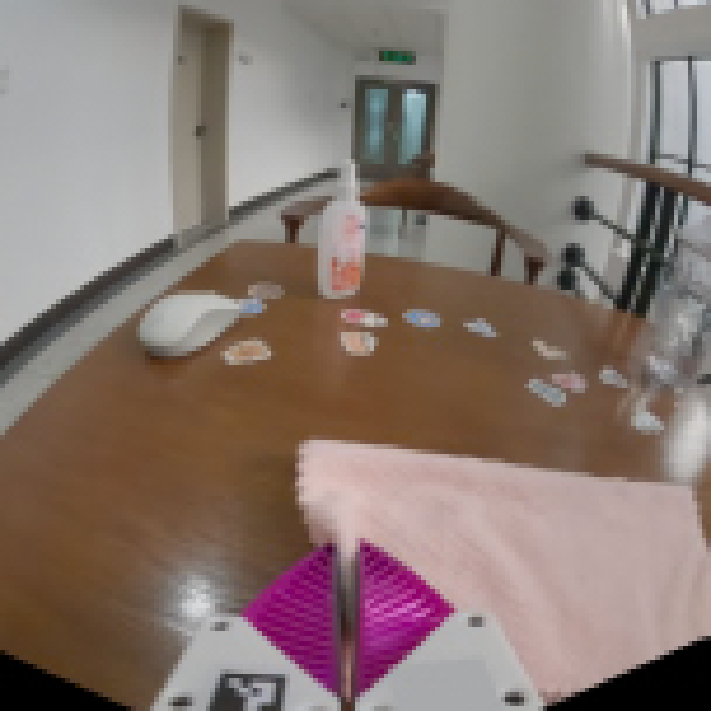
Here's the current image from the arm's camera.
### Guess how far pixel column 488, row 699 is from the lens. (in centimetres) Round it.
It's 6 cm away.

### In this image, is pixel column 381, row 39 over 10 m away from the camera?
No

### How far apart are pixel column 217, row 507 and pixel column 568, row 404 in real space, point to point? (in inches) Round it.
~12 in

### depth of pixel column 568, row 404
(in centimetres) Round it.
That's 33 cm.

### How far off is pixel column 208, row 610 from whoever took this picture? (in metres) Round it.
0.16 m, roughly.

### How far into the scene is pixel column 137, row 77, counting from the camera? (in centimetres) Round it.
Estimated at 193 cm.

